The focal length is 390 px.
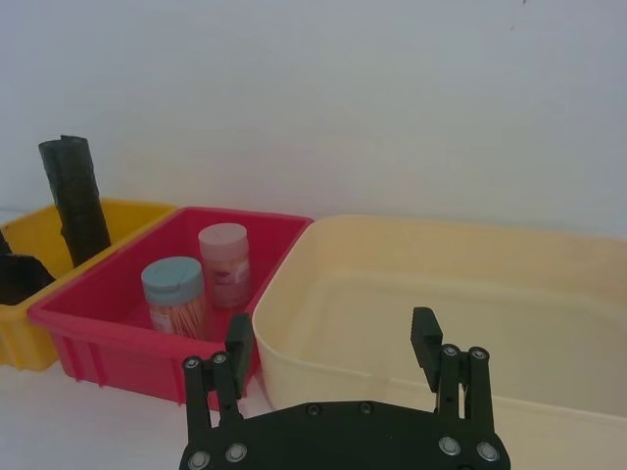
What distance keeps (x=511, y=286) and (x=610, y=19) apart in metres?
0.274

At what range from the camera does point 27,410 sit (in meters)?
0.295

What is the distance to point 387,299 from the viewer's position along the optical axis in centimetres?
41.7

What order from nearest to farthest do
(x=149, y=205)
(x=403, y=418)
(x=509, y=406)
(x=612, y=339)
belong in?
1. (x=403, y=418)
2. (x=509, y=406)
3. (x=612, y=339)
4. (x=149, y=205)

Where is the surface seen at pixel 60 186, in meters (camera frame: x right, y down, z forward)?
(-0.272, -0.052, 0.407)

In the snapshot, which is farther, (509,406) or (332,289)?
(332,289)

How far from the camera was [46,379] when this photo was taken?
0.322 m

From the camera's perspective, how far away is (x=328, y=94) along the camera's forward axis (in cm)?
46.0

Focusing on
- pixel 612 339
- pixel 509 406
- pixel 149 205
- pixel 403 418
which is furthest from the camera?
pixel 149 205

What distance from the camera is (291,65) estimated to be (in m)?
0.456

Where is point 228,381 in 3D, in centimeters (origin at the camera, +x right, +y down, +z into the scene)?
(-3.1, 5.3, 13.8)

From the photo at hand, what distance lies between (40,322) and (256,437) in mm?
267

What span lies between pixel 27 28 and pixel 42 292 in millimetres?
397

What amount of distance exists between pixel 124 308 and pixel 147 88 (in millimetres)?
294

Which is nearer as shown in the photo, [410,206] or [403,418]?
[403,418]

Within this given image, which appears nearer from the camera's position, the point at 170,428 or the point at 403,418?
the point at 403,418

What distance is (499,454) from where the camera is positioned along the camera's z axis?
98 mm

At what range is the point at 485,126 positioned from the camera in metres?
0.430

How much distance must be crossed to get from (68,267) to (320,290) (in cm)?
32.0

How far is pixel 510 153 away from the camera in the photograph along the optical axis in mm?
433

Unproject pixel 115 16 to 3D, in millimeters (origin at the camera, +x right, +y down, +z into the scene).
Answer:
(-249, -272, 473)

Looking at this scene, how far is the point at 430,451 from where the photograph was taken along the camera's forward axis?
99 mm

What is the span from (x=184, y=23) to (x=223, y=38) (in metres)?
0.052
